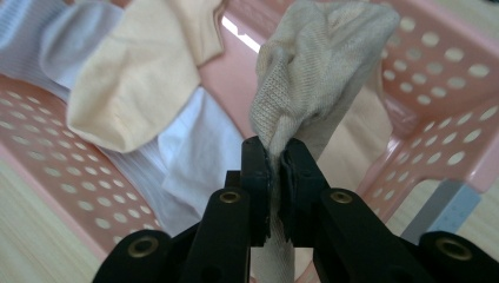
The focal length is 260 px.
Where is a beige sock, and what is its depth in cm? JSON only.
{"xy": [138, 81], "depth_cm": 20.3}
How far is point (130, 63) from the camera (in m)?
0.20
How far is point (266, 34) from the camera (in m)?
0.22
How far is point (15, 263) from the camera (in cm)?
21.6
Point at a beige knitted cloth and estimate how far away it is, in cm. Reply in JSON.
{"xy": [319, 54], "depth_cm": 9.0}
